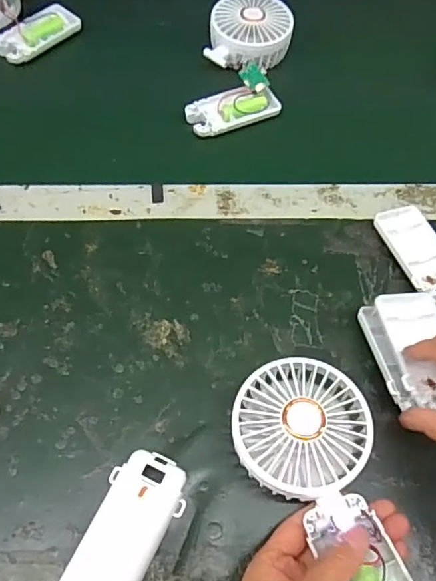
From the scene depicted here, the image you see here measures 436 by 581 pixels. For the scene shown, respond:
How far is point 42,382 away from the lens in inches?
14.15

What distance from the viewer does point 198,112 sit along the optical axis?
1.699ft

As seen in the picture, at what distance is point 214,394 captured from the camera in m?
0.362

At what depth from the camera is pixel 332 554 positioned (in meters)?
0.254

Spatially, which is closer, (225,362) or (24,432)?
(24,432)

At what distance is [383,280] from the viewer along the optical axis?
1.382 feet

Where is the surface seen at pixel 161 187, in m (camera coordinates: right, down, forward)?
(-0.052, -0.094, 0.455)

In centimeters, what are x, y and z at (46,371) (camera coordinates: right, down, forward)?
(-12.6, 6.0, 36.4)

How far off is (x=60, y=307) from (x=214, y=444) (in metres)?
0.161

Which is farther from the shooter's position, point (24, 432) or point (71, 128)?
point (71, 128)

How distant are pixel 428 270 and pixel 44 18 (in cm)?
50.8

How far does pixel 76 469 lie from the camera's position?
330 millimetres

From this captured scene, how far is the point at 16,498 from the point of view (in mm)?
318

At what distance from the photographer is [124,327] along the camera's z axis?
0.385 m

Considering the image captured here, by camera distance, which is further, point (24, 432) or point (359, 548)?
point (24, 432)

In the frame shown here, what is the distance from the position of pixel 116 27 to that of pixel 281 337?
44.0cm

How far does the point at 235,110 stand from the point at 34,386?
0.339m

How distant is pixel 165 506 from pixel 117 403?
0.263ft

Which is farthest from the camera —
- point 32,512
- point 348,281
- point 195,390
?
point 348,281

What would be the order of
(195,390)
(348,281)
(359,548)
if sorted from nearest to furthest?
(359,548)
(195,390)
(348,281)

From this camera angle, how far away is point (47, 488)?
12.71 inches

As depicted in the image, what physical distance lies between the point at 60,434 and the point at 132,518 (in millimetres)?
79

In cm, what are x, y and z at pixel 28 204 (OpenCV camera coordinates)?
(-16.6, -7.5, 43.8)
